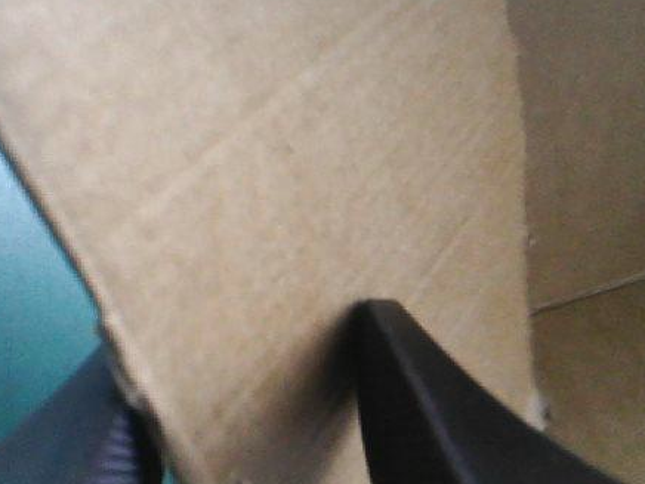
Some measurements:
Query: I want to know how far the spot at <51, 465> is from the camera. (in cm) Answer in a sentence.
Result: The spot at <51, 465> sits 7.3 cm from the camera.
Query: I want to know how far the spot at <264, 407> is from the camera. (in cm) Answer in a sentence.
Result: The spot at <264, 407> sits 10.6 cm from the camera.
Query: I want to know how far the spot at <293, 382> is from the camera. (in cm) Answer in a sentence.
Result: The spot at <293, 382> sits 11.1 cm from the camera.
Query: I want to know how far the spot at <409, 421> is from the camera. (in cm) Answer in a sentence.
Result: The spot at <409, 421> sits 9.3 cm from the camera.
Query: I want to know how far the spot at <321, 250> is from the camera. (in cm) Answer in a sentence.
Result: The spot at <321, 250> sits 11.3 cm from the camera.
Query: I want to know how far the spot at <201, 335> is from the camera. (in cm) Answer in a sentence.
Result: The spot at <201, 335> sits 9.2 cm from the camera.
